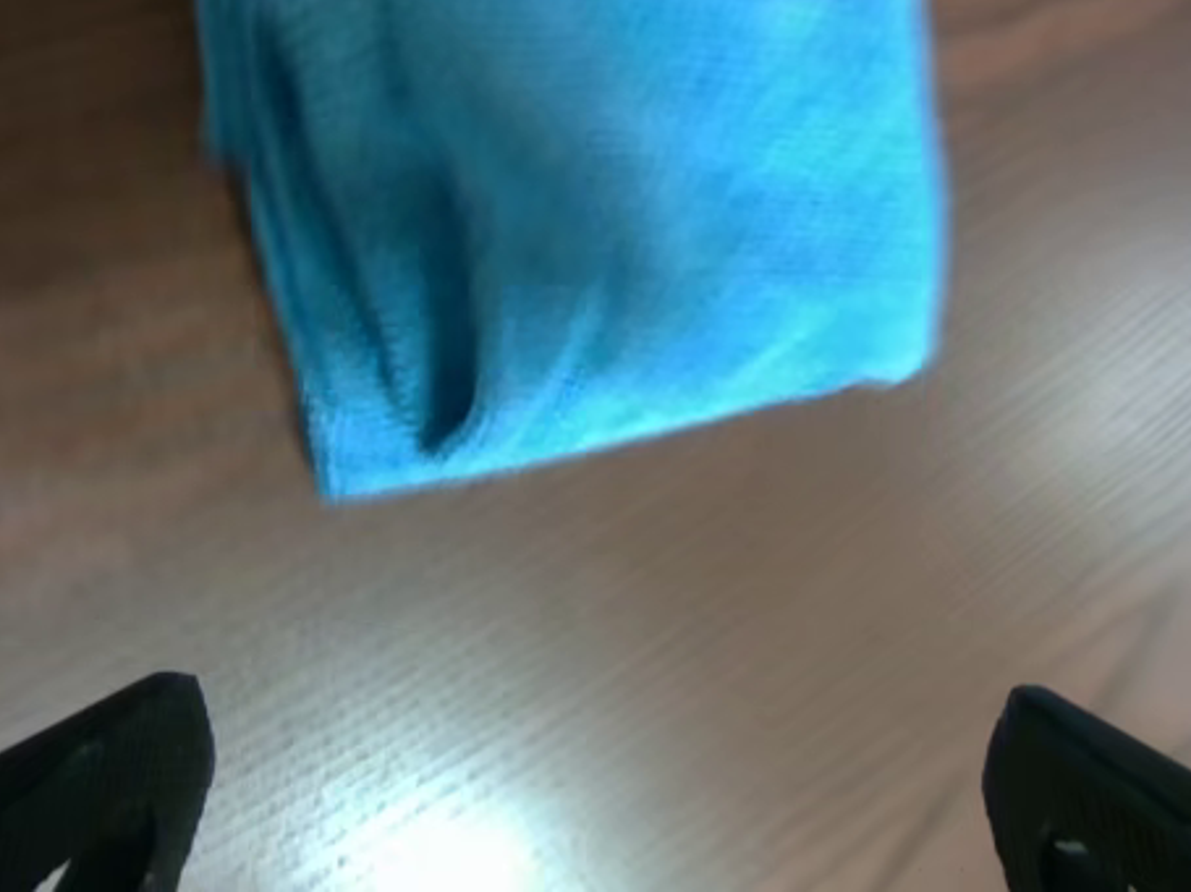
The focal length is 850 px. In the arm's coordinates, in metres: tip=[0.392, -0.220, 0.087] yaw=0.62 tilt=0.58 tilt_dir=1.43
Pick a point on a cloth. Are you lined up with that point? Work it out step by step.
Cloth: pixel (582, 150)
Spot straight below the gripper: (399, 556)
Gap right in the image ≈ 0.021 m
Gap up in the image ≈ 0.077 m
Image right, in the arm's axes = (cos(yaw), sin(yaw)) = (cos(0.62), sin(0.62)) = (0.814, 0.581)
Image up, in the arm's axes = (-sin(yaw), cos(yaw)) = (-0.581, 0.814)
Move = gap right × image right + gap up × image up = 0.021 × (0.814, 0.581) + 0.077 × (-0.581, 0.814) = (-0.028, 0.075) m
New position = tip + move = (0.392, -0.220) + (-0.028, 0.075) = (0.364, -0.145) m
Distance to move = √((-0.028)² + 0.075²) = 0.080 m
Lined up (within 0.02 m)? 0.080 ≥ 0.02, so no
